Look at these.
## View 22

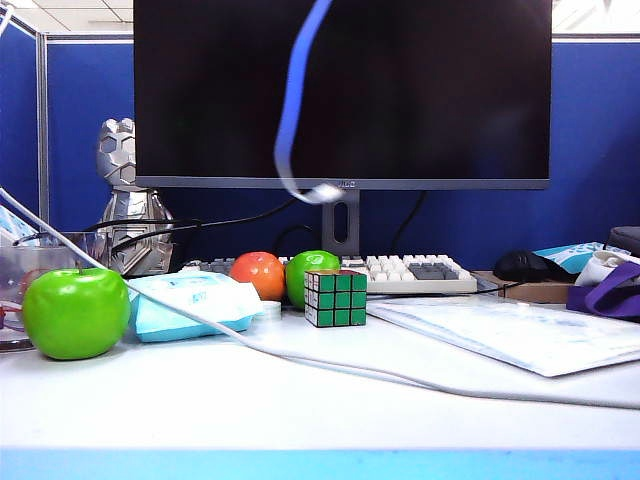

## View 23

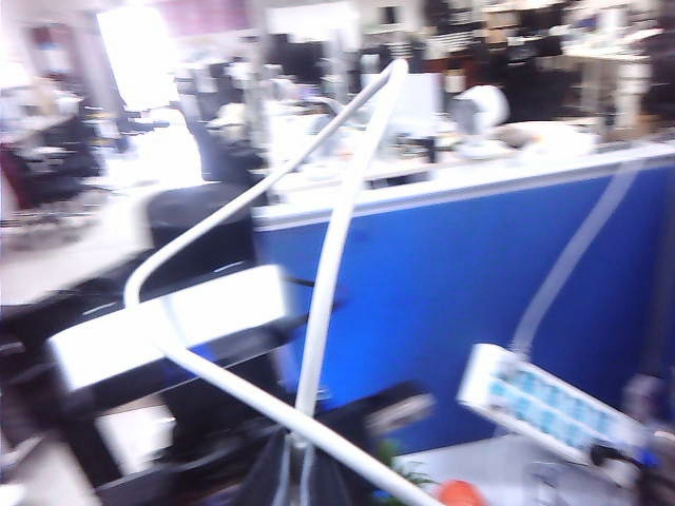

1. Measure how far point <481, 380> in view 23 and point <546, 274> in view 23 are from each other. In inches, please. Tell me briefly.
Just about 7.0 inches.
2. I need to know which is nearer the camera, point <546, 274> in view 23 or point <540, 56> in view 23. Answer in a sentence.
The nearer one is point <546, 274> in view 23.
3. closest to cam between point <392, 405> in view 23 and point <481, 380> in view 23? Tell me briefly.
Closer: point <392, 405> in view 23
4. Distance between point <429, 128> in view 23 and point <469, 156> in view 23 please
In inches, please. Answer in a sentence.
I'd say 9.9 inches.
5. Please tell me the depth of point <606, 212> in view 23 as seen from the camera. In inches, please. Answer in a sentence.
The depth is 25.7 inches.
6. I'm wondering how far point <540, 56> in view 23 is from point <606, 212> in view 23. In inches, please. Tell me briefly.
Roughly 157.4 inches.
